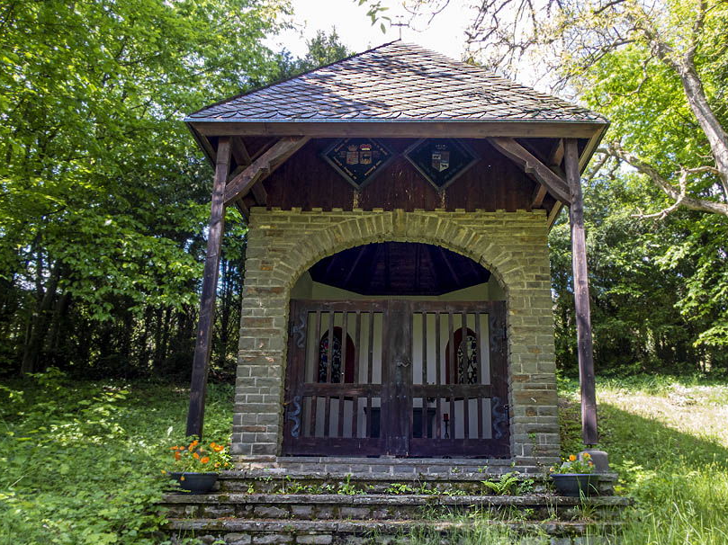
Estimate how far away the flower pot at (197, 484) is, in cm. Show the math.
Edge pixels: (171, 478), (217, 478)
Actual size ≈ 37.7 cm
Apparent size = 217 − 171 = 46 px
Focal length ≈ 520 px
Distance from the camera = focal length × actual size / apparent size = 520 × 37.7 / 46 = 426.2 cm
